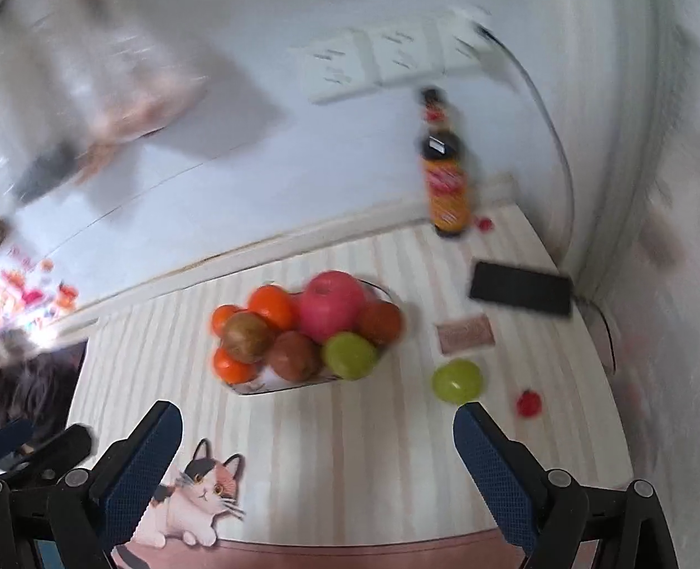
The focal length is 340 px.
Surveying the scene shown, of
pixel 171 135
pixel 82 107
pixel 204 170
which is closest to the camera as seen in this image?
pixel 82 107

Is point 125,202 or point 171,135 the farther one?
point 125,202

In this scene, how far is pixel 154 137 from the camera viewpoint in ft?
1.36

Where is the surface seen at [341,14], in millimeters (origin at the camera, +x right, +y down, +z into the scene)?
(-1, -325, 324)

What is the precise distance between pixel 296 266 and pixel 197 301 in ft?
0.69

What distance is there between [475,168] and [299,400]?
448 mm

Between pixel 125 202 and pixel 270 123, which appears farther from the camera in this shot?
pixel 125 202

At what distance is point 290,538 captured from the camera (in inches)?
12.90

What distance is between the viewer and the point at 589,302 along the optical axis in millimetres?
521

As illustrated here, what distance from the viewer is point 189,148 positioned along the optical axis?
44.3 cm

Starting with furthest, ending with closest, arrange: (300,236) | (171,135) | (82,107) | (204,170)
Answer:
(300,236) → (204,170) → (171,135) → (82,107)

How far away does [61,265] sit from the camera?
0.56 meters

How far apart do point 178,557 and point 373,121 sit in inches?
26.47

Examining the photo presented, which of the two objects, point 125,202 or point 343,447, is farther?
point 125,202

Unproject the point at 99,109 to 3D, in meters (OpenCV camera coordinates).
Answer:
(-0.266, -0.200, 0.270)

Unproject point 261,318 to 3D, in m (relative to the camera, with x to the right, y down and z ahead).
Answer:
(-0.114, 0.043, 0.436)

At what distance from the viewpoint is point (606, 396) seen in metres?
0.33

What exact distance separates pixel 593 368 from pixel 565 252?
19.9 centimetres

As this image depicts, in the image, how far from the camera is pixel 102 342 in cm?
64.0

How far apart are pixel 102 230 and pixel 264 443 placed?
1.586ft

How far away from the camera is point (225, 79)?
37.2 centimetres

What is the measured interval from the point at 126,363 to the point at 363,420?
49.7cm

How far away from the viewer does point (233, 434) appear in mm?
434
